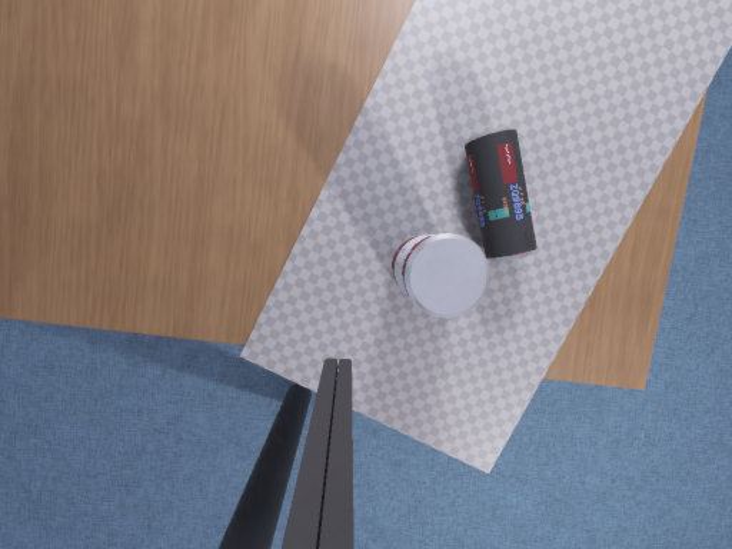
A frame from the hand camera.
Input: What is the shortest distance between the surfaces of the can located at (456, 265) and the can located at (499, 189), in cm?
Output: 3.0
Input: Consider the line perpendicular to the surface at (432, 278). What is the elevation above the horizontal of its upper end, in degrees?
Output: 90
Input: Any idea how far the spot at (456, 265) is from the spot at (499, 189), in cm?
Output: 11.1
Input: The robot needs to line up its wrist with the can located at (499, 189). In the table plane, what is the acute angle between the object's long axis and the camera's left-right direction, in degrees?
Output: 77
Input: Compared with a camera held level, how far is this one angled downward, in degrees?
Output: 84
